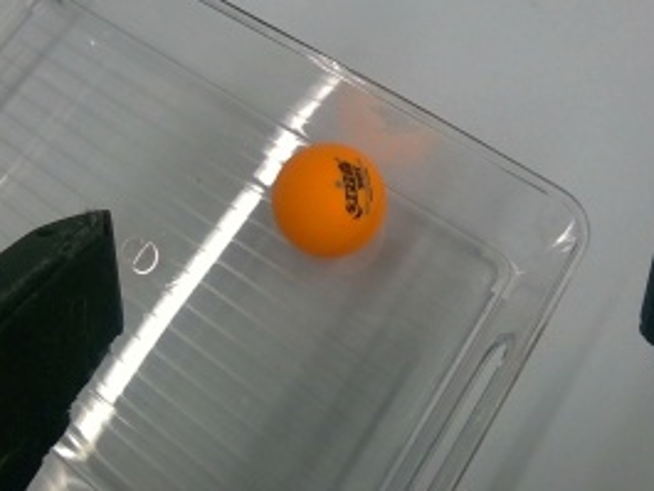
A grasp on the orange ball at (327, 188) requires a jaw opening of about 38 millimetres.
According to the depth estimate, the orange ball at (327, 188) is 174 millimetres from the camera.
